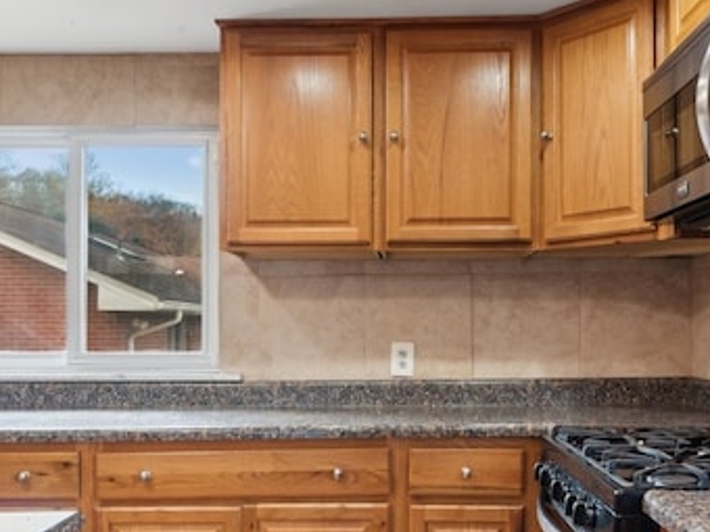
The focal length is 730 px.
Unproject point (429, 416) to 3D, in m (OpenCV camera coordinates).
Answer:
(0.23, 0.47, 2.24)

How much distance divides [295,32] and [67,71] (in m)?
0.94

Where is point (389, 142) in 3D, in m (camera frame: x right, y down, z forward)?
(0.11, -0.38, 2.30)

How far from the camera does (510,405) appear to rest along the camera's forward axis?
97.5 inches

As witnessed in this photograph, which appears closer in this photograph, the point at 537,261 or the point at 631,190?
the point at 631,190

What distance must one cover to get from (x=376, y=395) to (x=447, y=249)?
59cm

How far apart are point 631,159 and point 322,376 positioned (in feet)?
4.11

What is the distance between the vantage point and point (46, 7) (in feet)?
7.71

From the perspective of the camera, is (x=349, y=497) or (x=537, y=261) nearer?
(x=349, y=497)

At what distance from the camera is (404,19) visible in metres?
2.34

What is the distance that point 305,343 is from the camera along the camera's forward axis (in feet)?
8.56

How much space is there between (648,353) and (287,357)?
4.21 feet

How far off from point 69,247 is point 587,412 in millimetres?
1945

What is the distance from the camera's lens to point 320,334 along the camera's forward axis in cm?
261

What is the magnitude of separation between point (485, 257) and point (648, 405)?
0.76 m

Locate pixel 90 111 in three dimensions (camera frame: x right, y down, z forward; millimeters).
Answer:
(-947, -548, 2753)

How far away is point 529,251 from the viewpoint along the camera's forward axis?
2299mm

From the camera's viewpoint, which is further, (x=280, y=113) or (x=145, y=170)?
(x=145, y=170)

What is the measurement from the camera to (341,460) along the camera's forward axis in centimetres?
200

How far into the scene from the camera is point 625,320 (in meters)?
2.53

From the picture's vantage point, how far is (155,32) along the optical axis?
253 centimetres
